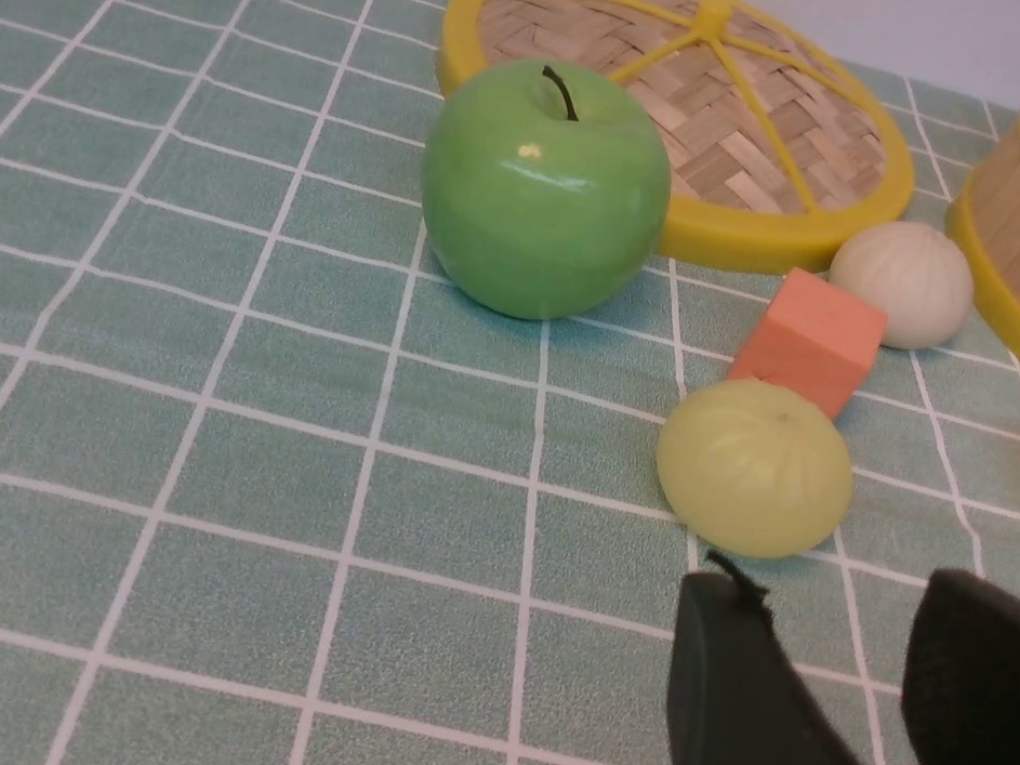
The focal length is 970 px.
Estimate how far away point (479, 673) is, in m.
0.238
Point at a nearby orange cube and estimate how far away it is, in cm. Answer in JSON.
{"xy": [810, 339], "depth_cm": 30.5}
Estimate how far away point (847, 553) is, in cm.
29.6
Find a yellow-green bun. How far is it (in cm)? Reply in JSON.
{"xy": [752, 469], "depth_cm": 26.1}
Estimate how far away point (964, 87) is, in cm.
56.0
